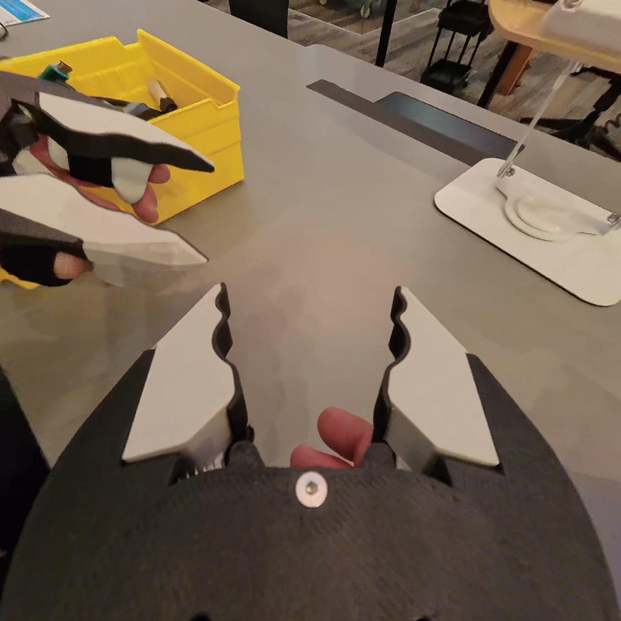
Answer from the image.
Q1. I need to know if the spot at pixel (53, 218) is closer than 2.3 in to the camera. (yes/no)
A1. No.

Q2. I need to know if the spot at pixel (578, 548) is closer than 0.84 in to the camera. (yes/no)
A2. No.

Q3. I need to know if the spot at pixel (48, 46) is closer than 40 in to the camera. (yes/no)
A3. Yes.

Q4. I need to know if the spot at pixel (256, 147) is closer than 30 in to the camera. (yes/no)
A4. Yes.

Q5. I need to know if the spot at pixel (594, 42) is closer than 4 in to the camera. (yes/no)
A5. No.

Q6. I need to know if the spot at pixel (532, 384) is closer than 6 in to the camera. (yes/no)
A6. No.

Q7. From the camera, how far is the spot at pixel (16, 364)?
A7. 8.8 in.

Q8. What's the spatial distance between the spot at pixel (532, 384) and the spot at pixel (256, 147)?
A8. 17.8 in.

